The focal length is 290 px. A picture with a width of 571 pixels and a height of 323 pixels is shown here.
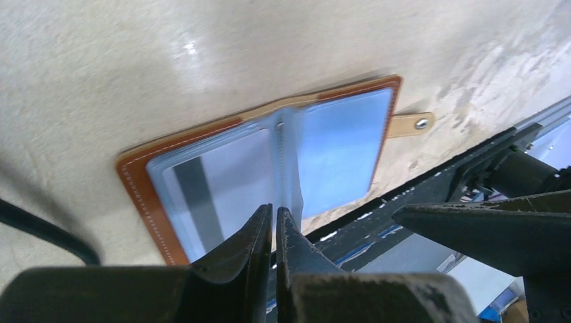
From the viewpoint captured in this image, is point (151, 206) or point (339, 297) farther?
point (151, 206)

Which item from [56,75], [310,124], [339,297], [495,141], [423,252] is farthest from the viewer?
[423,252]

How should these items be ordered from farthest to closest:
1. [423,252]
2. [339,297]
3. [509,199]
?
1. [423,252]
2. [509,199]
3. [339,297]

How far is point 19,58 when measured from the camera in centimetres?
8.6

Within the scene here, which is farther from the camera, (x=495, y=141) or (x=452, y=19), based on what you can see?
(x=495, y=141)

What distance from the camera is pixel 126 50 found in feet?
0.325

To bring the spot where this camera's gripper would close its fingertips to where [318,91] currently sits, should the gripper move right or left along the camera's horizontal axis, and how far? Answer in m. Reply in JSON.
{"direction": "right", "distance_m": 0.023}

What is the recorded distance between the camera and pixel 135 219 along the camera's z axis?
0.468 ft

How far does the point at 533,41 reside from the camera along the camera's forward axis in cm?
27.4

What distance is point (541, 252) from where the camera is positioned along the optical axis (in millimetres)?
125

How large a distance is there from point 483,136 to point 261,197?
318 millimetres

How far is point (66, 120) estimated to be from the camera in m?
0.101

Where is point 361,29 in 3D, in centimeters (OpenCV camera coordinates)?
(3.8, -7.1, 15.1)

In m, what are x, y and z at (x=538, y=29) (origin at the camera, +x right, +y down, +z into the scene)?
(0.229, -0.124, 0.264)

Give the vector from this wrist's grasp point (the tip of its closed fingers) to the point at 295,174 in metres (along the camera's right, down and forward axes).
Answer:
(0.012, -0.018, 0.033)

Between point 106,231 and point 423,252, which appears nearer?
point 106,231

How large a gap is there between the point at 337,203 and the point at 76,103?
171 mm

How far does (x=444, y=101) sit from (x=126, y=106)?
0.787ft

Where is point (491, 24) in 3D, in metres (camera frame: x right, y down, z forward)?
(0.151, -0.105, 0.215)

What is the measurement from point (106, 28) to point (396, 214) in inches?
5.58

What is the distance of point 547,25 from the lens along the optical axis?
0.882ft

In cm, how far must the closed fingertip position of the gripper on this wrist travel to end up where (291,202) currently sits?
4.8

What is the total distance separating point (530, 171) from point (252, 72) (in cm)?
41.0

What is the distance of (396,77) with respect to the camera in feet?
0.618

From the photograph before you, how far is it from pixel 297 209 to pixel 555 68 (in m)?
0.386

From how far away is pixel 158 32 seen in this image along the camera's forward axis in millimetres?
101

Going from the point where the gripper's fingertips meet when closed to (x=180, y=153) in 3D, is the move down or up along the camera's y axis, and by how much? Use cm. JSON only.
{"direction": "up", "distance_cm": 2.9}
